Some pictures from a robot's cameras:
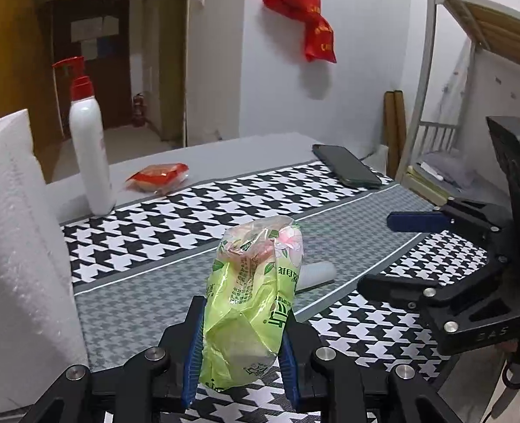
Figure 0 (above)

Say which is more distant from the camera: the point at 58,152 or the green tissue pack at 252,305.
point at 58,152
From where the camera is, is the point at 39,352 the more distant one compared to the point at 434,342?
no
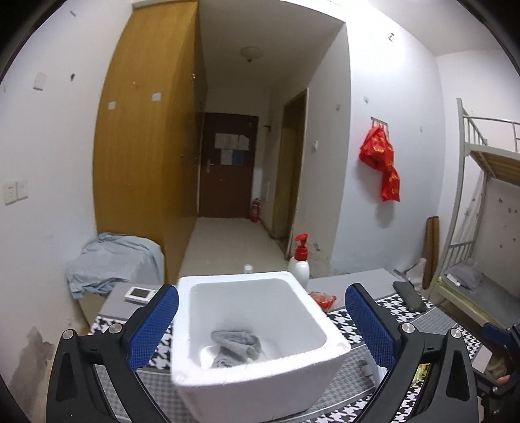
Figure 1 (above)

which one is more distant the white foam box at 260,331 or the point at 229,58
point at 229,58
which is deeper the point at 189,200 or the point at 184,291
point at 189,200
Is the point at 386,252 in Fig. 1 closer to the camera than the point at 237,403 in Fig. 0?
no
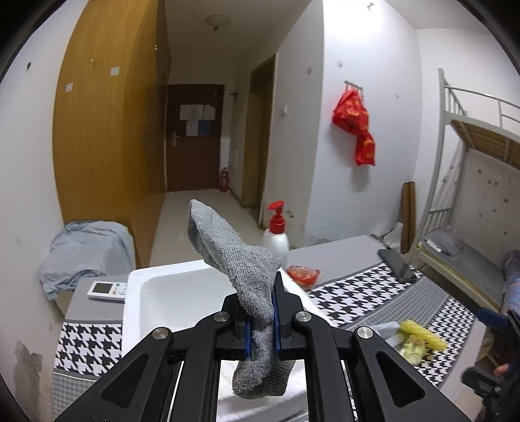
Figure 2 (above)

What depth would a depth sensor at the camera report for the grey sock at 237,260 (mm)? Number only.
80
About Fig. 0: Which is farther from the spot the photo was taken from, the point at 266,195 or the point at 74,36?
point at 74,36
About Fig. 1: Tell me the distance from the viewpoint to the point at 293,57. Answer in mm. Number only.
1834
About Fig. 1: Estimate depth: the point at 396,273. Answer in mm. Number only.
1606
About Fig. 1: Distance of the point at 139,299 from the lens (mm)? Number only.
396
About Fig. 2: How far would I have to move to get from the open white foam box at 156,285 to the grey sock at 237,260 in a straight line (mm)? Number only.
163
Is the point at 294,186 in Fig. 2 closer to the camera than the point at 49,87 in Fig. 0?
yes
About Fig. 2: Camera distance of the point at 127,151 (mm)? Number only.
1025
